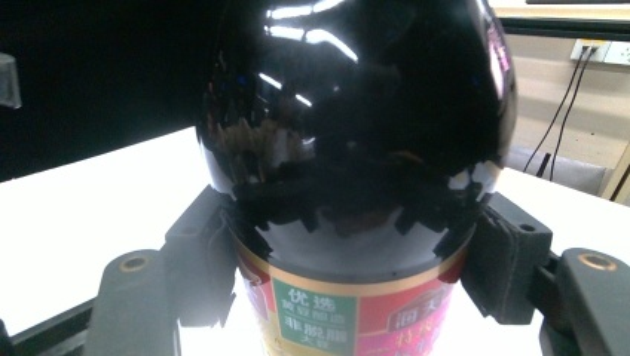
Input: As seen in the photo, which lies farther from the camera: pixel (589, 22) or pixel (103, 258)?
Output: pixel (589, 22)
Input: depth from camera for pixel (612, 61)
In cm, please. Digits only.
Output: 98.9
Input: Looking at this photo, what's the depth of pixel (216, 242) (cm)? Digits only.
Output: 7.3
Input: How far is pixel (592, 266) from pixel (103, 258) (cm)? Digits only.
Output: 29.3
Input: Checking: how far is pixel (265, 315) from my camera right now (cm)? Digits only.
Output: 7.4
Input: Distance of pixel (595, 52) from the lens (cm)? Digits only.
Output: 100.6
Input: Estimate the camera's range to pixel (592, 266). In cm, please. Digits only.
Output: 5.9
